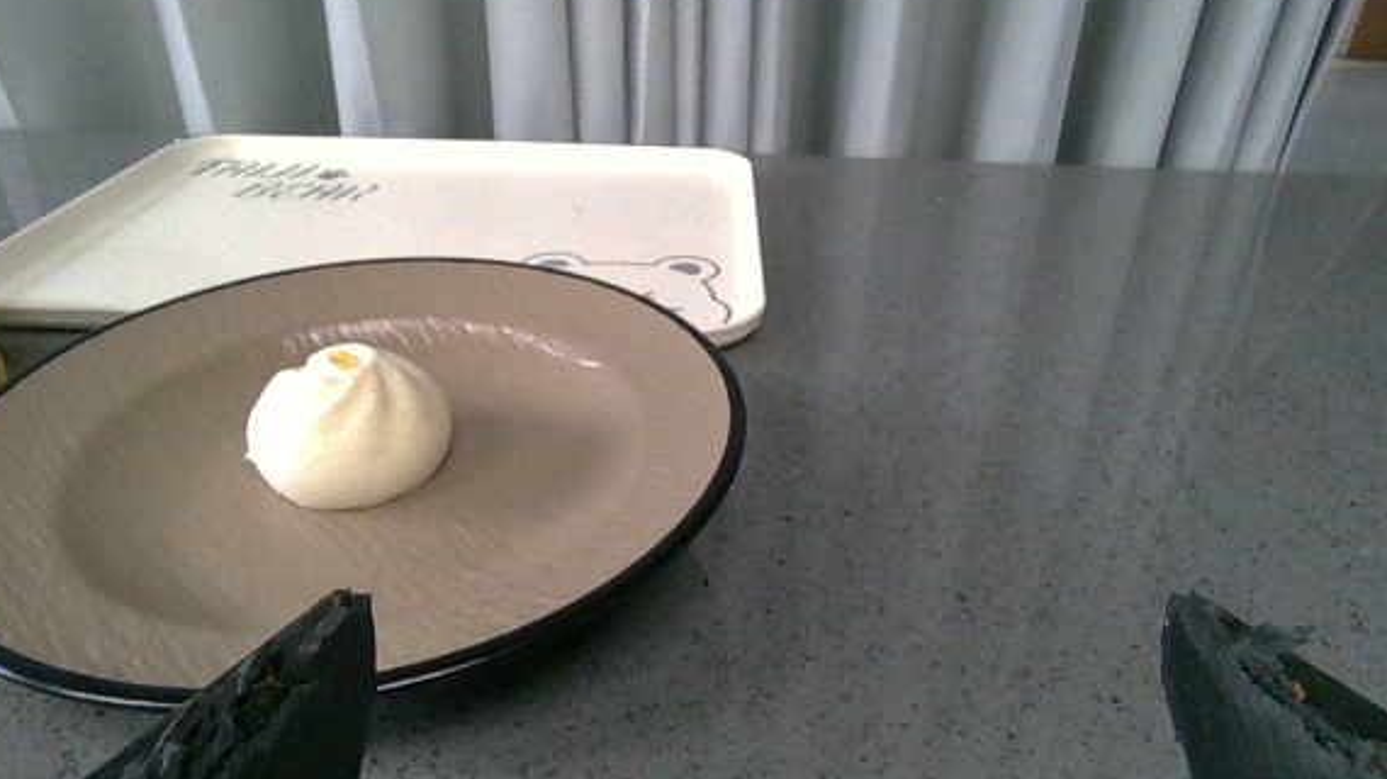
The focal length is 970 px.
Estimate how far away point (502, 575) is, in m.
0.253
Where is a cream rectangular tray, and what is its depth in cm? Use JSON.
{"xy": [212, 210], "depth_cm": 58.0}
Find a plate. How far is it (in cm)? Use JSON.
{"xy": [103, 551], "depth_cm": 25.5}
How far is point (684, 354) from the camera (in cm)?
32.6
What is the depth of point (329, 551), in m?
0.275
